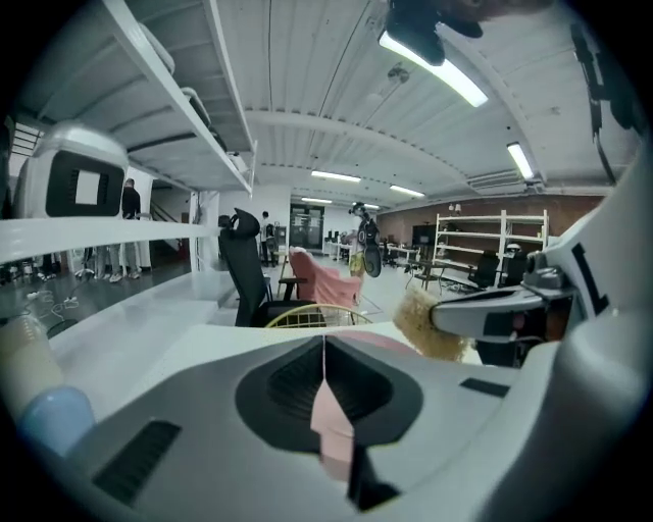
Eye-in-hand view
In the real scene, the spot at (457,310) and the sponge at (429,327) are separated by 0.04 metres, point to point.
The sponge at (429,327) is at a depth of 0.13 metres.
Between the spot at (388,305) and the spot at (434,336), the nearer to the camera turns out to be the spot at (434,336).
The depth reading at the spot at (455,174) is 2.78 metres.
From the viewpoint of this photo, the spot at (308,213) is 5.18 metres away.
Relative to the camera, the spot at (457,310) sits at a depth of 0.10 metres.
